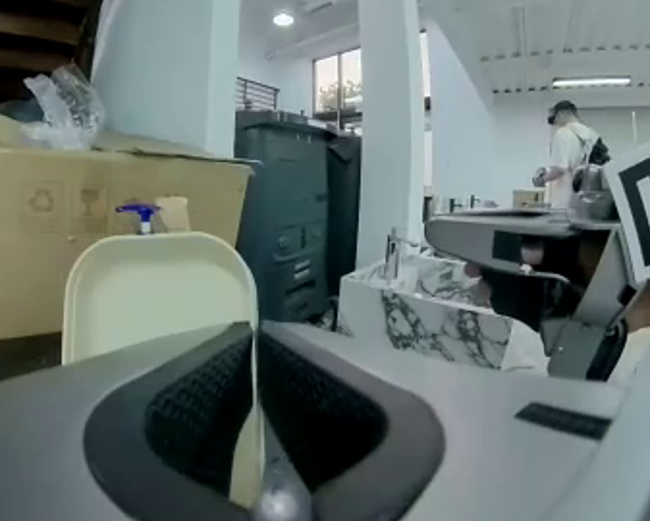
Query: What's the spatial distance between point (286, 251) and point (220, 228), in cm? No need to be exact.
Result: 64 centimetres
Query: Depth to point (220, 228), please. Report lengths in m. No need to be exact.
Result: 0.50 metres
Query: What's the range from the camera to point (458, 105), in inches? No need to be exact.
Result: 201 inches
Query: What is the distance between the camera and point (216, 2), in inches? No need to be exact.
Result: 21 inches
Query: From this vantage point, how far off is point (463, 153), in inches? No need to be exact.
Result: 211 inches
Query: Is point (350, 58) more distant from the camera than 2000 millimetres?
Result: yes
